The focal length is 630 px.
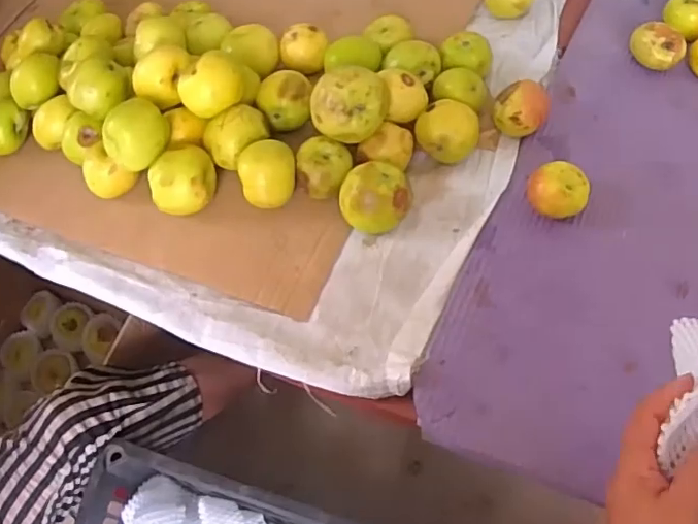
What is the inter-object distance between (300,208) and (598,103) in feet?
1.119

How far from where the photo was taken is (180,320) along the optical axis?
561mm

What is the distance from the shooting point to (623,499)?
33.1cm

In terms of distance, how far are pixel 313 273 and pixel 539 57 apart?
376 millimetres

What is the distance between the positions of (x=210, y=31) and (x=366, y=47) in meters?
0.189

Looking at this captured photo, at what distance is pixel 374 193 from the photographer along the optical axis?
0.570 m

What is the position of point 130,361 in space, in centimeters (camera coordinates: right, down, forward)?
(-28.3, 11.6, 76.6)

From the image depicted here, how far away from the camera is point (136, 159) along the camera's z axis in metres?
0.589

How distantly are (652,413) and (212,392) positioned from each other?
0.569m

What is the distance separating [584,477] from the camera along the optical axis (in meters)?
0.447

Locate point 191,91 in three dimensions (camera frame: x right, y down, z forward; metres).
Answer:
(-0.159, -0.165, 0.592)

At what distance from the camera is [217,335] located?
0.550m

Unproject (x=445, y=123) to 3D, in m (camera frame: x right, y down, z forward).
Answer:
(0.088, -0.133, 0.595)

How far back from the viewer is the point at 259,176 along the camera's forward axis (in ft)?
1.932

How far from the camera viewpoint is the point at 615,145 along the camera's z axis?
23.84 inches

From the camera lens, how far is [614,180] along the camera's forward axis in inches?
22.91

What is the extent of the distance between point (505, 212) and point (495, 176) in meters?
0.048
